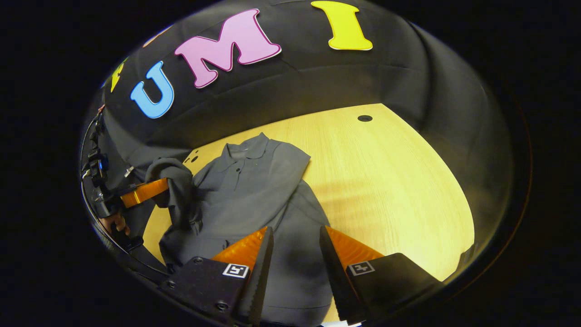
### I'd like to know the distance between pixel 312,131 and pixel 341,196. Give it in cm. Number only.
29.2

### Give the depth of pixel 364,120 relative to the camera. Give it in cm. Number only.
42.8

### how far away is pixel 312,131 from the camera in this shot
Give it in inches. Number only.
18.5

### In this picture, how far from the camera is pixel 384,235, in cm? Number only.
17.0

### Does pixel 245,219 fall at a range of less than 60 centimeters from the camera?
yes

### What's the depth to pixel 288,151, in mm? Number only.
361

